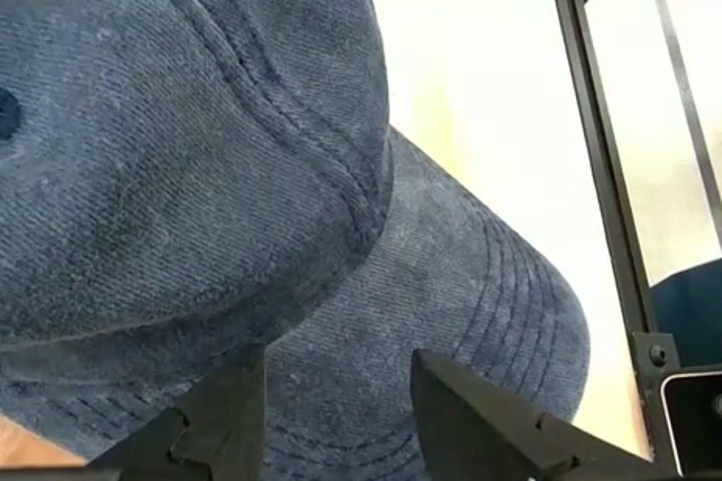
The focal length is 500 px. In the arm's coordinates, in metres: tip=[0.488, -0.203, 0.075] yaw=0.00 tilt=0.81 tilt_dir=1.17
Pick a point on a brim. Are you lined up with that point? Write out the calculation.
Brim: at (451, 307)
Going straight down, the gripper lands at: (321, 378)
Offset right in the image ≈ 0.032 m
Offset up in the image ≈ 0.018 m
Image right, in the arm's axes = (cos(yaw), sin(yaw)) = (cos(0.00), sin(0.00)) = (1.000, 0.000)
Image up, in the arm's axes = (-sin(yaw), cos(yaw)) = (0.000, 1.000)
Move = offset right × image right + offset up × image up = 0.032 × (1.000, 0.000) + 0.018 × (0.000, 1.000) = (0.032, 0.018) m
Target = tip + move = (0.488, -0.203) + (0.032, 0.018) = (0.520, -0.185) m
Distance to move = √(0.032² + 0.018²) = 0.037 m
Lined up (within 0.02 m)? 0.037 ≥ 0.02, so no
